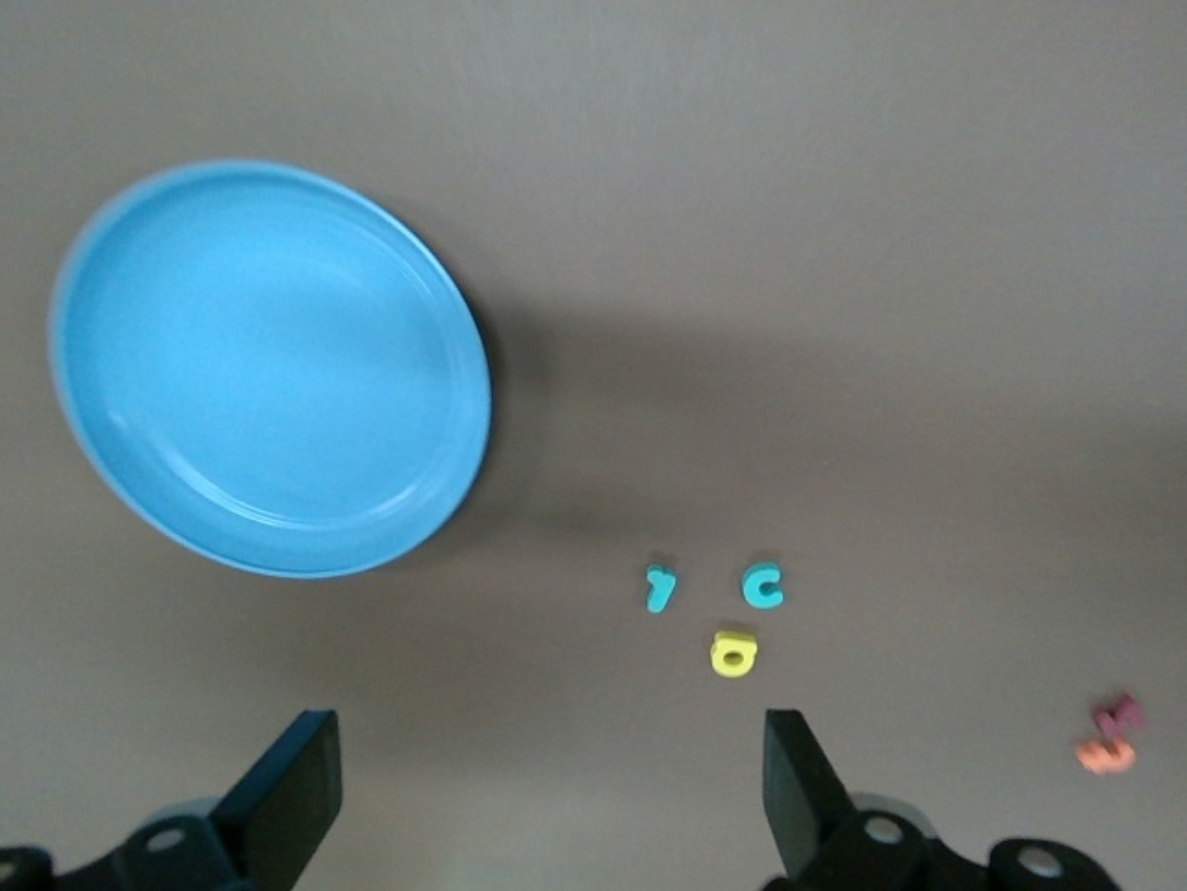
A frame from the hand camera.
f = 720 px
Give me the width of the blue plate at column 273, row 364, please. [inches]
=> 7.8
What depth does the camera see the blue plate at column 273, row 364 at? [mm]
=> 350
